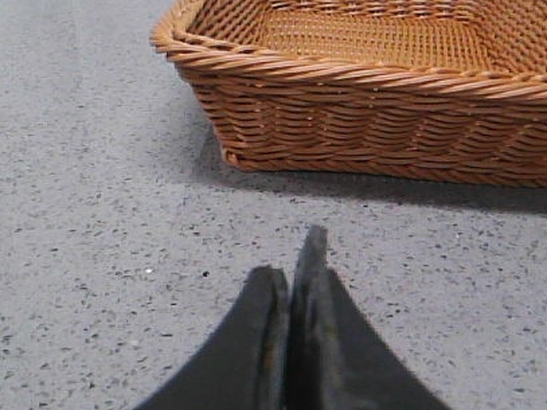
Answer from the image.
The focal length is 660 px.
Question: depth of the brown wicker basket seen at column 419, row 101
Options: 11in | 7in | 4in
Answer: 11in

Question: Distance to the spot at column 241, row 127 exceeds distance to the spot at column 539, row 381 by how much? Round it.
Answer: 3in

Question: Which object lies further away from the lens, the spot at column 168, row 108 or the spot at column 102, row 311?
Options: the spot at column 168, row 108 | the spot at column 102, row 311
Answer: the spot at column 168, row 108

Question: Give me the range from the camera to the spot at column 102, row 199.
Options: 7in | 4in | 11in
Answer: 11in

